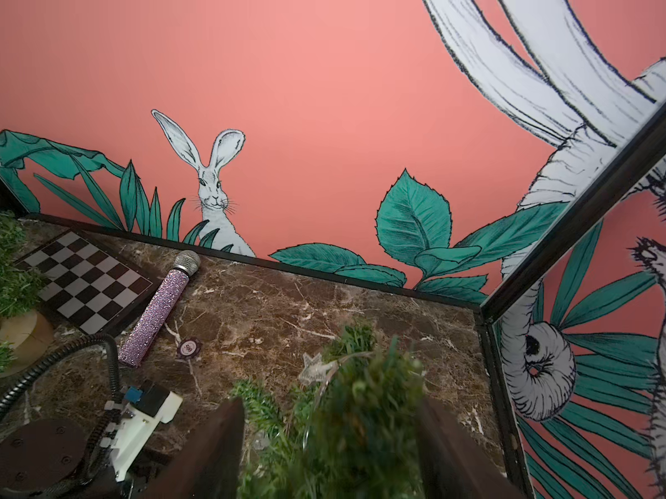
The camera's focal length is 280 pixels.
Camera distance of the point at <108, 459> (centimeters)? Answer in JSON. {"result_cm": 28.2}
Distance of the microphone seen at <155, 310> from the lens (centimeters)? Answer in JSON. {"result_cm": 51.6}
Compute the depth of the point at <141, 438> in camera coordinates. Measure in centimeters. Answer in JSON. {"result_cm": 30.5}
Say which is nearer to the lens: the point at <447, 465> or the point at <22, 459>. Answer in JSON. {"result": "point at <447, 465>"}
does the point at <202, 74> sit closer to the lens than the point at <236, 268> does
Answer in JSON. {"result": true}
